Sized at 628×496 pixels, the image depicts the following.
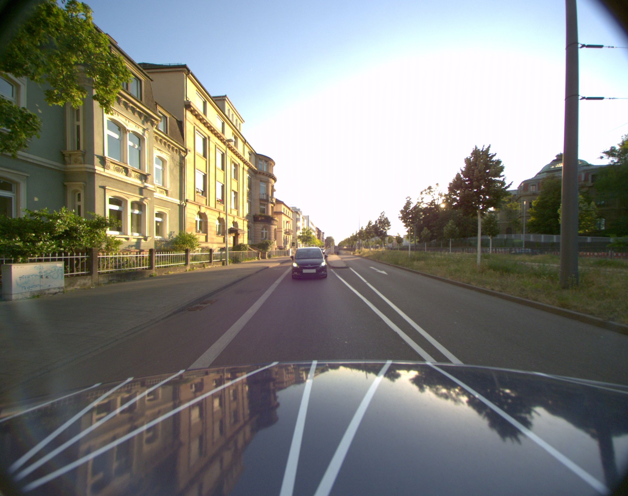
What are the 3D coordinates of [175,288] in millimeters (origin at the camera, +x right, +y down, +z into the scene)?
(-5562, 1508, 8772)

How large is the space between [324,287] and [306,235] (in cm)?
4806

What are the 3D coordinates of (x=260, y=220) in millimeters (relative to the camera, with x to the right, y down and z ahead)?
(-8577, -4744, 34774)

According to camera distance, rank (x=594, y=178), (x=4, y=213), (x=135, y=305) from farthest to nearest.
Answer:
(x=594, y=178), (x=4, y=213), (x=135, y=305)

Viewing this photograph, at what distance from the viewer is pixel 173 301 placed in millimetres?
6810

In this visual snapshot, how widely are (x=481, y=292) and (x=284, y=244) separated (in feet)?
165

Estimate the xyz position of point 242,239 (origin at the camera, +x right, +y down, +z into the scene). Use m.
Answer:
(-9.89, -1.44, 30.01)

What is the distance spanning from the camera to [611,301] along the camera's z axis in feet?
17.5

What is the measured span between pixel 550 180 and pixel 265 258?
6192cm

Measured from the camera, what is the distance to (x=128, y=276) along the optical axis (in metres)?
9.40

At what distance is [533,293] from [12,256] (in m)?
14.4

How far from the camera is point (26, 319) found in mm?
5024

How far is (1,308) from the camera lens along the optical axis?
562cm

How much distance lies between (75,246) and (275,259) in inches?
824

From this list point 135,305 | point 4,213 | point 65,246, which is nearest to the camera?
point 135,305

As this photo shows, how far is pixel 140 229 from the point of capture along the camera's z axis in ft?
42.7

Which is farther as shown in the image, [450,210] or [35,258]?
[450,210]

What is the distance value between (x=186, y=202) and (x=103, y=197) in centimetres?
810

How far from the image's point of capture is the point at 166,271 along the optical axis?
11550 mm

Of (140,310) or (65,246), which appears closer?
(140,310)

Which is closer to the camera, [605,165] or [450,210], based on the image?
[450,210]

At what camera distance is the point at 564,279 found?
258 inches

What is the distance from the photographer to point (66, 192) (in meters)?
10.1
